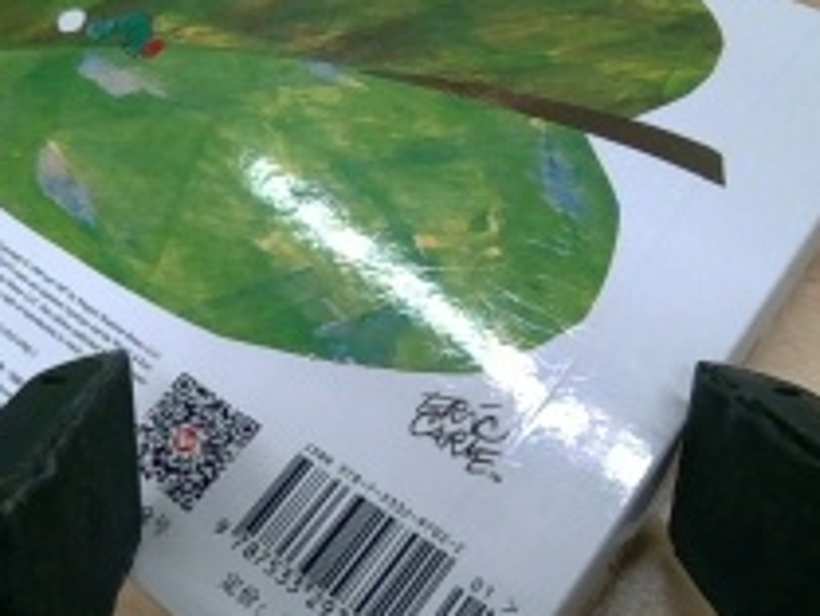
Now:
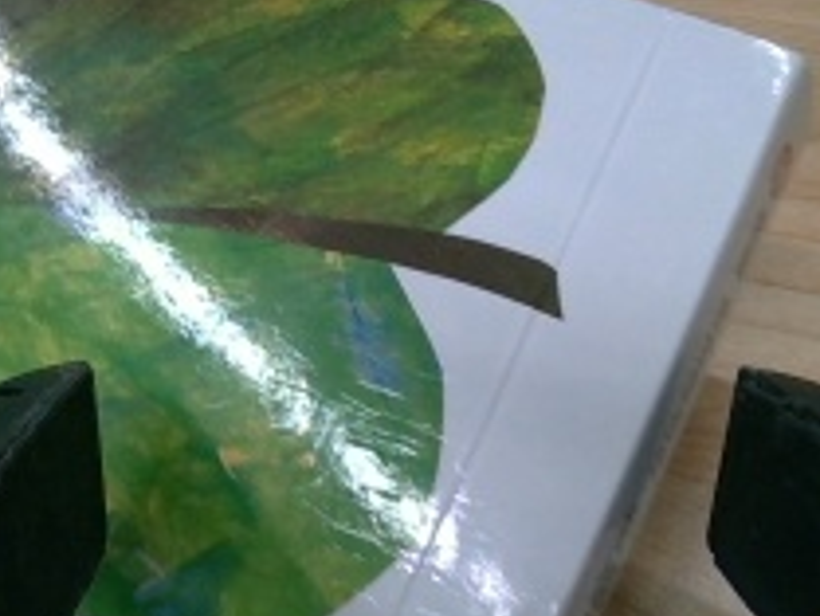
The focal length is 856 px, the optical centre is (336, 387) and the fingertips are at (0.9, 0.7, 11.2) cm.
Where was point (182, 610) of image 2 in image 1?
[357, 347]
